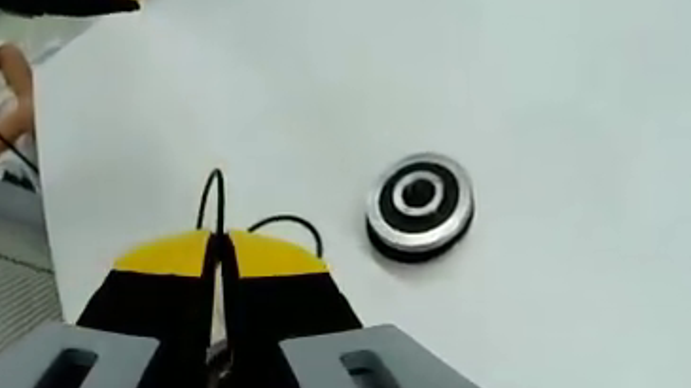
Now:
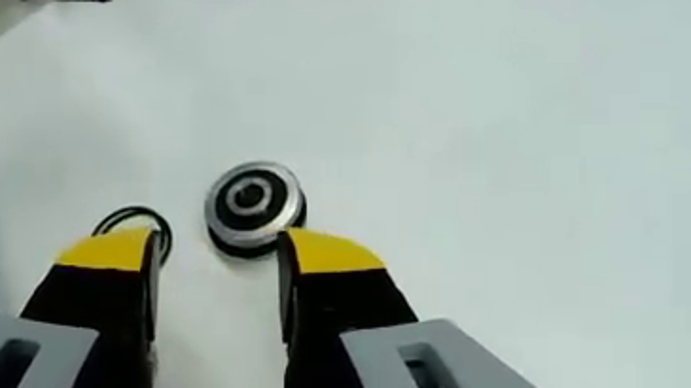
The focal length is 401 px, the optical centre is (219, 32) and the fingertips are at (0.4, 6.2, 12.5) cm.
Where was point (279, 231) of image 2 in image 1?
[453, 230]
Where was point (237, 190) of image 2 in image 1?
[404, 186]
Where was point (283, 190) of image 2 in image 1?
[454, 187]
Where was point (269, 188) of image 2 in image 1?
[441, 184]
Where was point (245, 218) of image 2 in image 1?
[414, 219]
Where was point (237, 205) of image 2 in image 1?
[405, 204]
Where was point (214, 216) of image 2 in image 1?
[378, 216]
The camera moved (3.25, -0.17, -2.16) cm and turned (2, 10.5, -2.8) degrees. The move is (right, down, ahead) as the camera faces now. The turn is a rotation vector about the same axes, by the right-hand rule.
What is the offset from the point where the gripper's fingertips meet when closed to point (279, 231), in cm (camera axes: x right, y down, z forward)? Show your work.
Match in image 1: (453, 230)
Lens distortion: too large to triangulate
Estimated depth ≈ 14.1 cm
Right of the camera ≈ 2.3 cm
Down from the camera ≈ 7.7 cm
From the fingertips = (right, down, depth) − fingertips = (2.3, 7.7, 14.1) − (0.4, 6.2, 12.5) = (1.9, 1.5, 1.6) cm
Is that point where the fingertips would close? no
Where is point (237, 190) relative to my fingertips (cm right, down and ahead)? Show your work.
Match in image 1: (404, 186)
Lens distortion: too large to triangulate
Estimated depth ≈ 16.0 cm
Right of the camera ≈ 0.8 cm
Down from the camera ≈ 6.7 cm
From the fingertips = (right, down, depth) − fingertips = (0.8, 6.7, 16.0) − (0.4, 6.2, 12.5) = (0.4, 0.5, 3.5) cm
Is that point where the fingertips would close? no
